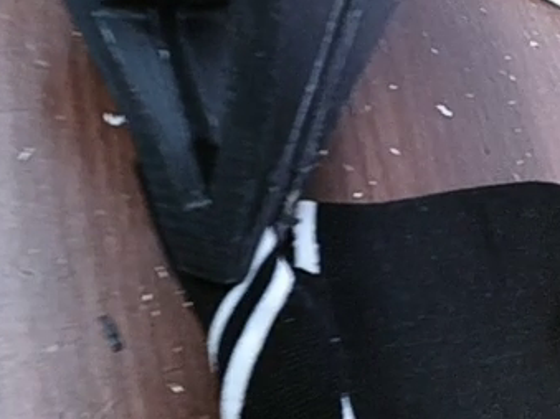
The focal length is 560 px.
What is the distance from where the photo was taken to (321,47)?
92 millimetres

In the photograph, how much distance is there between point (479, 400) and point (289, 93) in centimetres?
10.1

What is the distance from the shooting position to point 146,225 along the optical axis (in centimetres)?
13.0

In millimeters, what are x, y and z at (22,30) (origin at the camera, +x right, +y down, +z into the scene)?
(-69, -48, 135)

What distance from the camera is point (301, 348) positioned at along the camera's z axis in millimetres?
117

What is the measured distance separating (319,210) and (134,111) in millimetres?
57

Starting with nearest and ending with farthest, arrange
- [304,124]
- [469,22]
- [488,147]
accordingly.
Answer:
[304,124], [488,147], [469,22]

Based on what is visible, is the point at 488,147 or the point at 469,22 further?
the point at 469,22

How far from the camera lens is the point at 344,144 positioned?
0.16 m

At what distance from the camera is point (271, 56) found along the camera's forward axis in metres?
0.09

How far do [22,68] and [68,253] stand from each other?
5.2cm

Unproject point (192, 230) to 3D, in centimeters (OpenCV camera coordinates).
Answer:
(-1.8, 0.4, 11.4)

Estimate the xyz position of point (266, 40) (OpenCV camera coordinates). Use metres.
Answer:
(-0.002, -0.026, 0.085)

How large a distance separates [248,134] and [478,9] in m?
0.15

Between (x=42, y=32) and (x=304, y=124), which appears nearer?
(x=304, y=124)

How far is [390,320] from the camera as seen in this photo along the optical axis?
0.14 metres

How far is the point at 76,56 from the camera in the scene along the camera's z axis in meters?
0.14

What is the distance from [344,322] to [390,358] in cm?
1.6

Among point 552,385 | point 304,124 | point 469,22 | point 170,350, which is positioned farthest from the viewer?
point 469,22

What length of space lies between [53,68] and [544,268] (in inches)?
6.06

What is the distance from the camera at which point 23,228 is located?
0.12m

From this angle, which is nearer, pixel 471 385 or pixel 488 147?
pixel 471 385

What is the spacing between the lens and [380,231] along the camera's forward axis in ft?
0.49
